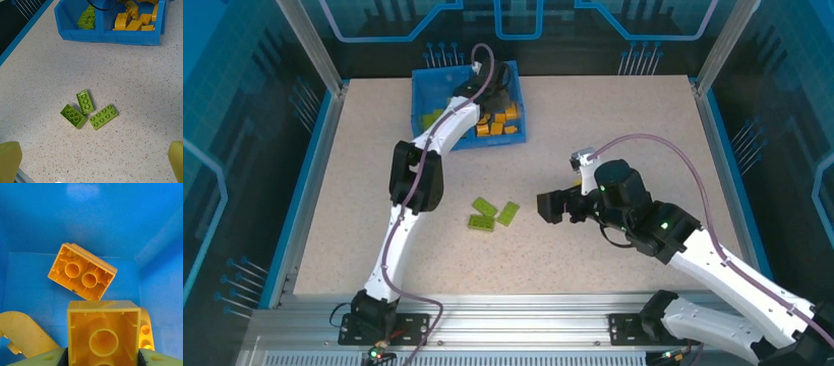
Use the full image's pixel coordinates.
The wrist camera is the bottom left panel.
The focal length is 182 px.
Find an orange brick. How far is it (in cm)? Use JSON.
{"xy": [102, 340], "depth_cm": 8.6}
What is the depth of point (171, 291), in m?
0.133
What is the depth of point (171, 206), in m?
0.119
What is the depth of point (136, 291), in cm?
17.7
